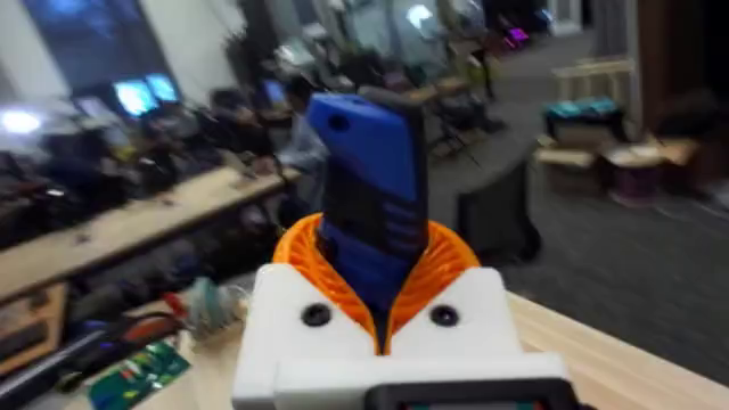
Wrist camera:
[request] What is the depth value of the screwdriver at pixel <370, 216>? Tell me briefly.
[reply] The screwdriver at pixel <370, 216> has a depth from the camera of 169 millimeters.
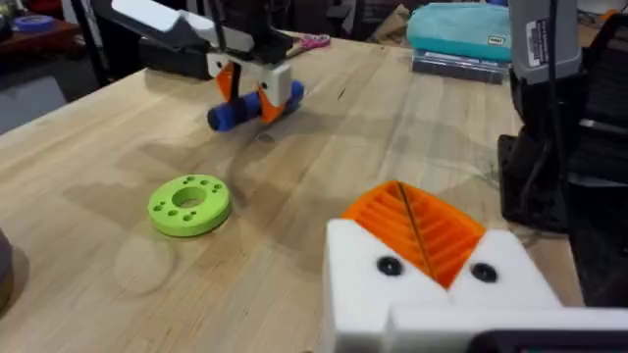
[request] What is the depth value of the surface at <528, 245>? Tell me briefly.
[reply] The surface at <528, 245> has a depth from the camera of 383 millimeters.
